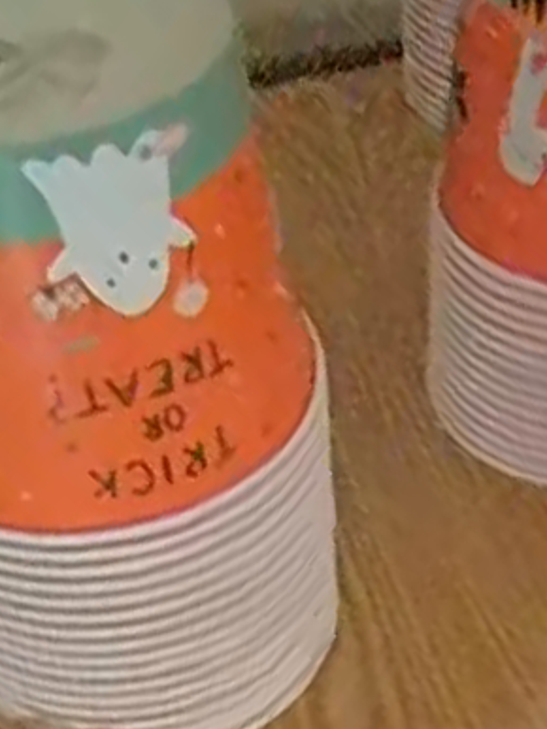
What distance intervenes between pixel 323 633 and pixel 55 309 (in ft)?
0.60

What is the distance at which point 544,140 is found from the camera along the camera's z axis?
539mm

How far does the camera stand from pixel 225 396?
0.44m

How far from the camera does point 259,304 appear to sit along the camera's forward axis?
44.2 centimetres

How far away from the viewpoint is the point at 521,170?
0.55m

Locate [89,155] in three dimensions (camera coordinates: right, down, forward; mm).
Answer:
(-49, -56, 377)

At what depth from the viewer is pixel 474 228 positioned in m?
0.58

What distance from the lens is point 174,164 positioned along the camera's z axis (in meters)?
0.40

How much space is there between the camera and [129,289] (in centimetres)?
40.2

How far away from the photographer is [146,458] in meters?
0.43

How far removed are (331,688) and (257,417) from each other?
14.4 cm

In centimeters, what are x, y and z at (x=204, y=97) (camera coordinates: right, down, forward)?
(-2.0, -7.8, 40.9)

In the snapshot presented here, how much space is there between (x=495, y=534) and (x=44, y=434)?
10.35 inches

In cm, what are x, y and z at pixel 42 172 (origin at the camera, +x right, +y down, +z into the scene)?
(-6.2, -5.1, 37.7)

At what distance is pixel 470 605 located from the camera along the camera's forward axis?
572 millimetres
